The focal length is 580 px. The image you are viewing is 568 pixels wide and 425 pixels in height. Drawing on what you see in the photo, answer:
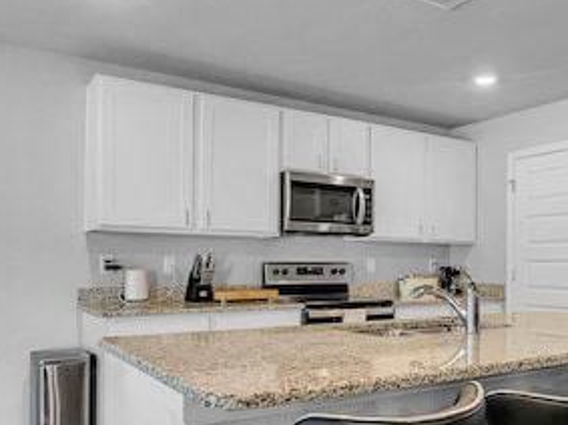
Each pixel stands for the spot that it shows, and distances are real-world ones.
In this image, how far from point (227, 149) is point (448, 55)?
1.56 metres

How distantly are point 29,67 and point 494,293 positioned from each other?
12.8ft

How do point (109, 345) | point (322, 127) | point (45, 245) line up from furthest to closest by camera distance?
1. point (322, 127)
2. point (45, 245)
3. point (109, 345)

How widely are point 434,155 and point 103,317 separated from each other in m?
3.05

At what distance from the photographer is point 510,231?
15.7ft

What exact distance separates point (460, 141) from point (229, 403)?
4.52 m

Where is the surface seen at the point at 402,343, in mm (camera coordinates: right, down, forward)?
(390, 429, 1833)

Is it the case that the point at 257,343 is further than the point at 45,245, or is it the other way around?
the point at 45,245

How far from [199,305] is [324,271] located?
1257mm

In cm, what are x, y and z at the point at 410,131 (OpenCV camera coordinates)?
(110, -68, 494)

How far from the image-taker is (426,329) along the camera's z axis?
220 cm

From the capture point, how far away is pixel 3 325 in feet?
11.8

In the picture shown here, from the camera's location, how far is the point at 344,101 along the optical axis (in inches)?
185

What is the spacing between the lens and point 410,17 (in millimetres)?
3078

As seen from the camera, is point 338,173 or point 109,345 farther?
point 338,173

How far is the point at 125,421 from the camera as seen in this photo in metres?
1.84

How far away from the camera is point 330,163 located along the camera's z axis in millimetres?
4465

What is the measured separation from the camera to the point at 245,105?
4118mm

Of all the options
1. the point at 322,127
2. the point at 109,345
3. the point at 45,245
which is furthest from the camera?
the point at 322,127

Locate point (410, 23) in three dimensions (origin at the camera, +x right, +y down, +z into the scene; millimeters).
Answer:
(691, -1005, 3152)

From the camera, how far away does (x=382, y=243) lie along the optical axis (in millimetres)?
5073

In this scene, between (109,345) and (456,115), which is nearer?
(109,345)

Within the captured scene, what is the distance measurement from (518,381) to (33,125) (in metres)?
3.18
